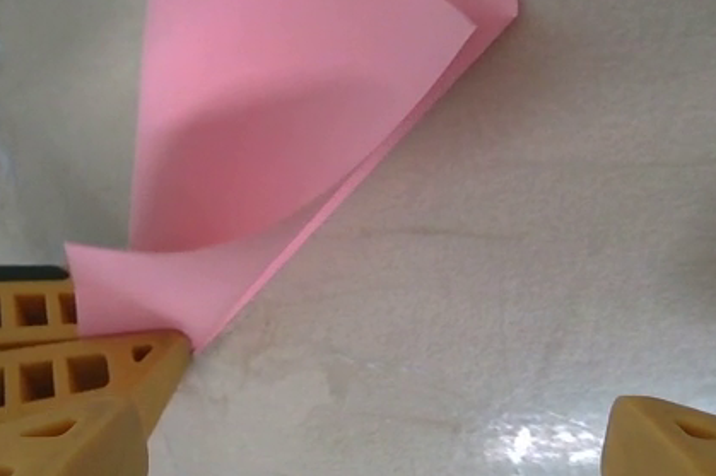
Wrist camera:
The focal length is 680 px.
Query: What distance lies between the paper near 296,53 and the tips of the gripper, in inches? Just the number.
Result: 3.3
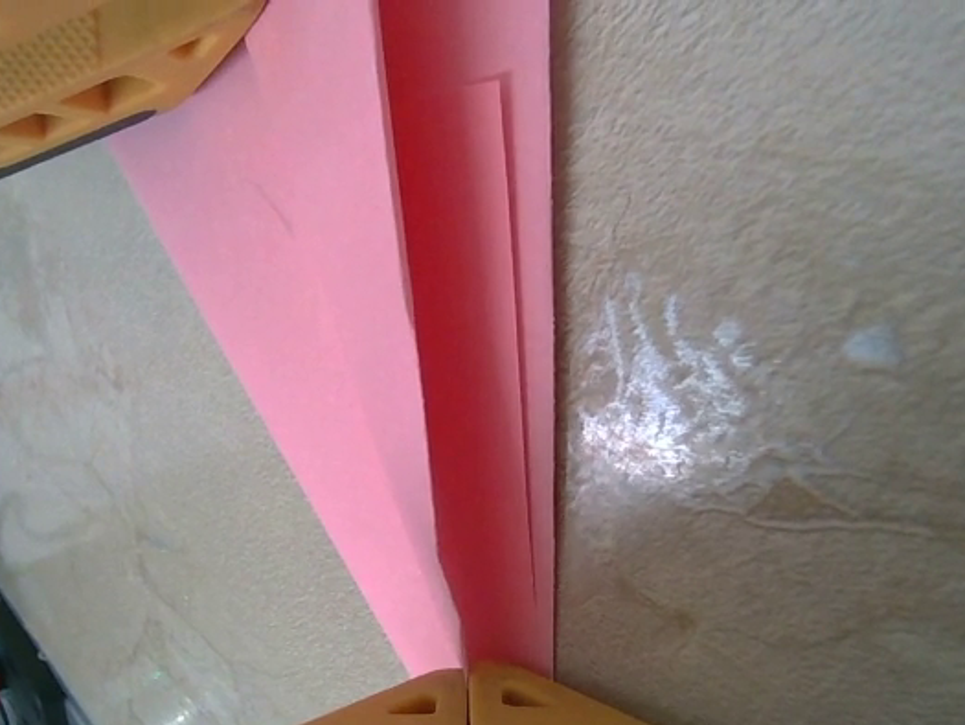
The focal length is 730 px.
Query: What distance lies between the pink paper near 274,219 and the tips of the gripper, in inches? Just the number.
Result: 2.8
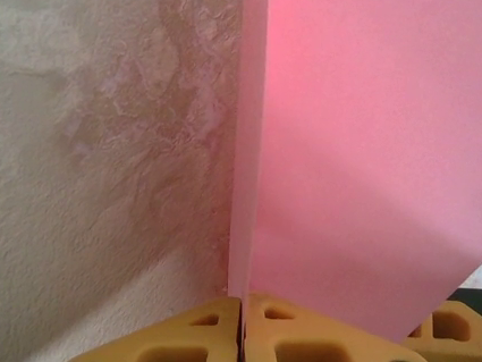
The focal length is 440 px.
Query: What distance lies between the pink paper near 348,203 and the tips of the gripper, in inches? Just the number.
Result: 1.4
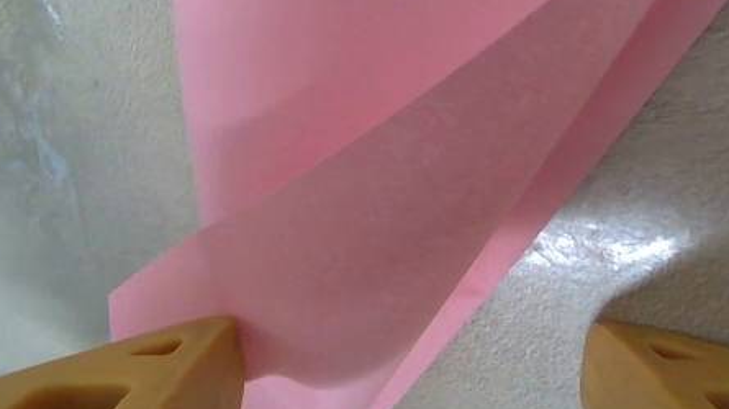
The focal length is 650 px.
Query: What distance lies between the paper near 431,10 and the tips of the gripper, in inches? Just the number.
Result: 1.9
